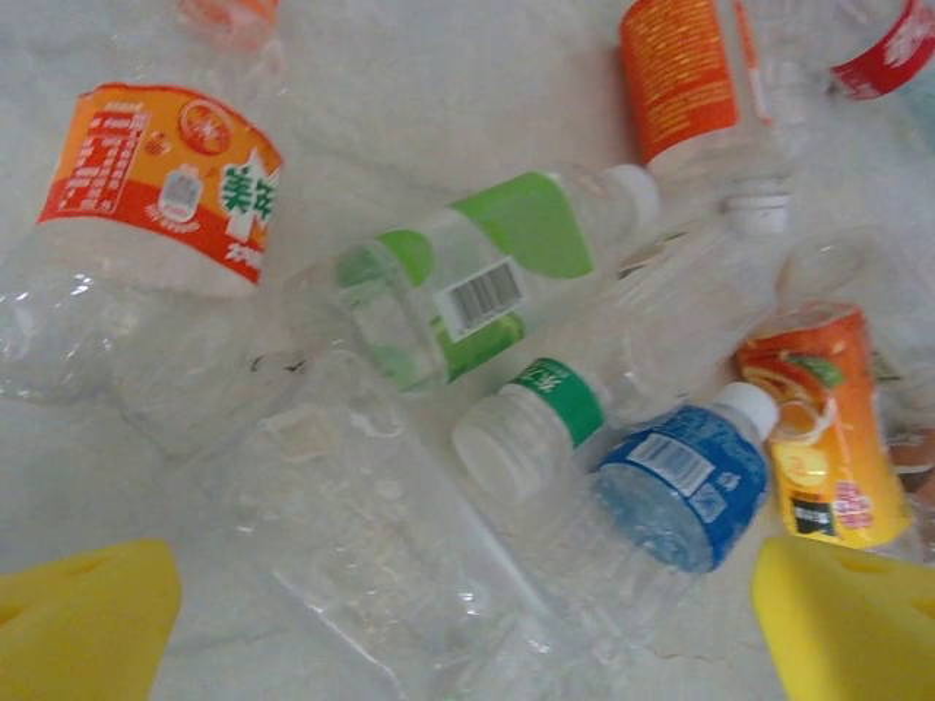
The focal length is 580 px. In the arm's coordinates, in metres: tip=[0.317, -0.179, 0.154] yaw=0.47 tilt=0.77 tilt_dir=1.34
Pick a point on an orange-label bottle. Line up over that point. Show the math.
Orange-label bottle: pixel (161, 159)
Going straight down, the gripper lands at: (345, 519)
Offset right in the picture ≈ -0.042 m
Offset up in the picture ≈ 0.090 m
Picture right, in the arm's axes = (cos(yaw), sin(yaw)) = (cos(0.47), sin(0.47)) = (0.892, 0.453)
Picture up, in the arm's axes = (-sin(yaw), cos(yaw)) = (-0.453, 0.892)
Move = offset right × picture right + offset up × picture up = -0.042 × (0.892, 0.453) + 0.090 × (-0.453, 0.892) = (-0.078, 0.061) m
New position = tip + move = (0.317, -0.179) + (-0.078, 0.061) = (0.239, -0.118) m
Distance to move = √((-0.078)² + 0.061²) = 0.099 m
Already lined up (within 0.02 m)? 0.099 ≥ 0.02, so no
